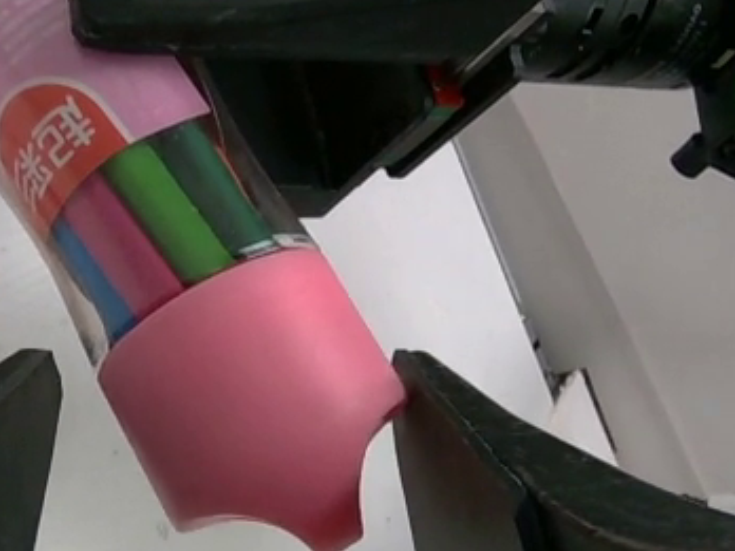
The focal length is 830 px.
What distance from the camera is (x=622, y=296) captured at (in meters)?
0.806

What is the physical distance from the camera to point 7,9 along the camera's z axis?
0.420 feet

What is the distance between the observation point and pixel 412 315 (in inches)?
22.75

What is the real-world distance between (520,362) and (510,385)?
0.038m

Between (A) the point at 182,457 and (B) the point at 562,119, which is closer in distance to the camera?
(A) the point at 182,457

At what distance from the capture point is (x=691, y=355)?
799mm

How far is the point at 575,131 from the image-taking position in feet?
2.546

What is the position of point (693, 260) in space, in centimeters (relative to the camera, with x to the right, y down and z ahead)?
(28.4, -1.3, 77.3)

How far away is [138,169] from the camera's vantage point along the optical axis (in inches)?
4.82

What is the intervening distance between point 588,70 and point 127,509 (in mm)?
234

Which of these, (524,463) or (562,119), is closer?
(524,463)

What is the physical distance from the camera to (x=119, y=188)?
0.122m

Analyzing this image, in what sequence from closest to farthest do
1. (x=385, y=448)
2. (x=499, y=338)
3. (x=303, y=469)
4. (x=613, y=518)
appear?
(x=613, y=518)
(x=303, y=469)
(x=385, y=448)
(x=499, y=338)

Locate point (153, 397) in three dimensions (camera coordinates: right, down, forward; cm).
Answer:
(-3.2, 1.8, 11.9)

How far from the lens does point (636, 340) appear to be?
32.04 inches

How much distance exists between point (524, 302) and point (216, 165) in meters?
0.734

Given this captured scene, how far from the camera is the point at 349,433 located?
0.386 ft

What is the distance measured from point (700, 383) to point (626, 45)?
0.644 metres

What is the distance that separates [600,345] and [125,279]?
2.479ft

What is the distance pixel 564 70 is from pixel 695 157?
5.2cm

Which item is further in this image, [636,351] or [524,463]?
[636,351]

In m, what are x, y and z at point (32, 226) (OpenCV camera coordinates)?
(-0.056, -0.008, 0.133)

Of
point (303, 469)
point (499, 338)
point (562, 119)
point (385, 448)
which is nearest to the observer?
point (303, 469)
